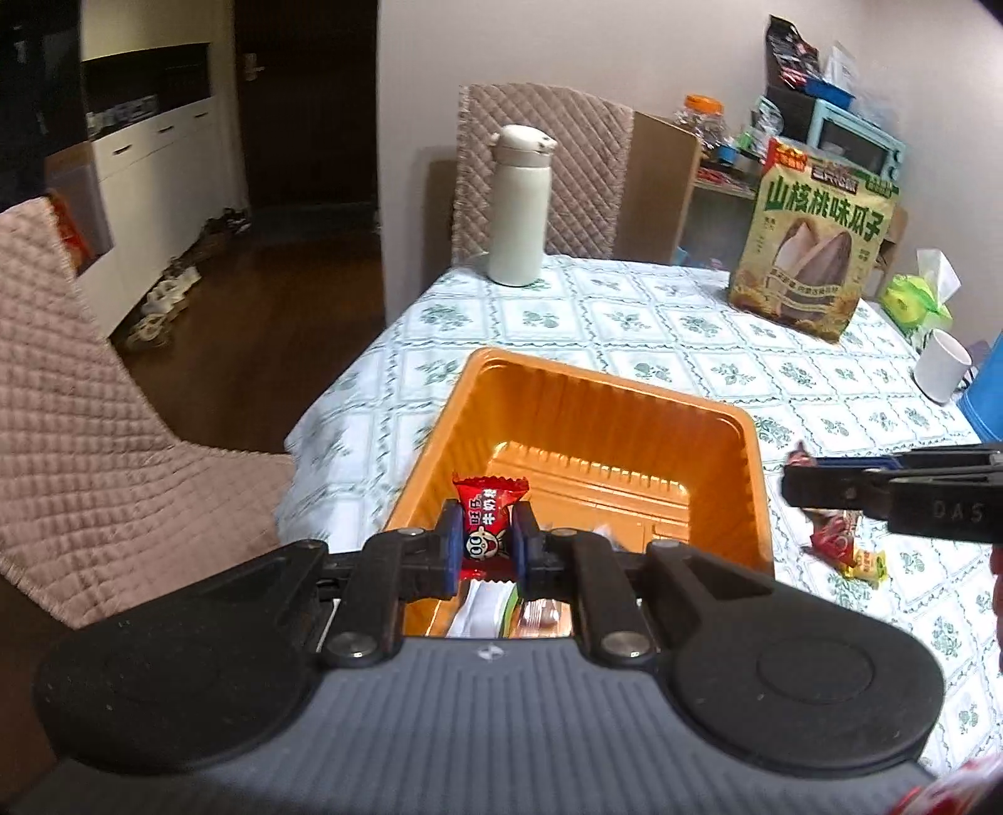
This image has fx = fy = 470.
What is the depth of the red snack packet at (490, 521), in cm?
14.7
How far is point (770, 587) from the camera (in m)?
0.067
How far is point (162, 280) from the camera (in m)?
1.833
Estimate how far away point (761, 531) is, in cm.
23.3
